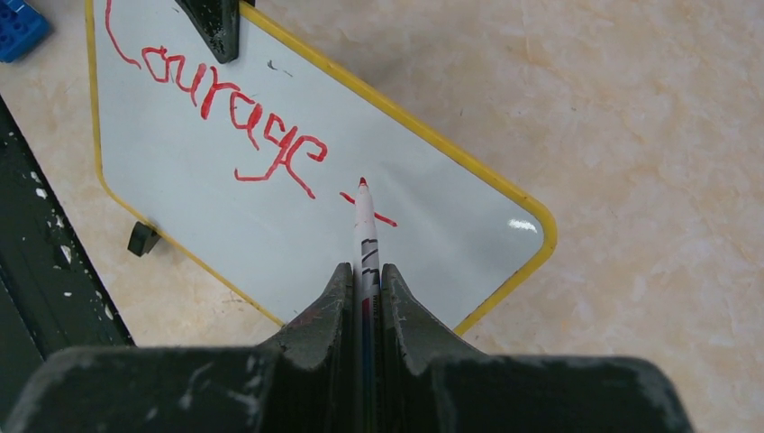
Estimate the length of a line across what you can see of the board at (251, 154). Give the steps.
True size ≈ 29.8 cm
Endpoints: (88, 43), (483, 313)
Apparent size = √((483 - 88)² + (313 - 43)²) = 478 px
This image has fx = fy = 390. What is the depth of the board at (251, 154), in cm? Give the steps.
Distance from the camera = focal length · true size / apparent size = 390 · 29.8 / 478 = 24.3 cm
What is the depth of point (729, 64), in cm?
38.8
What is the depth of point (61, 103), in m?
0.361
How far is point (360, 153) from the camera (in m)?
0.204
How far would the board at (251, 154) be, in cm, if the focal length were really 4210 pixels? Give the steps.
Distance from the camera = focal length · true size / apparent size = 4210 · 29.8 / 478 = 262.5 cm
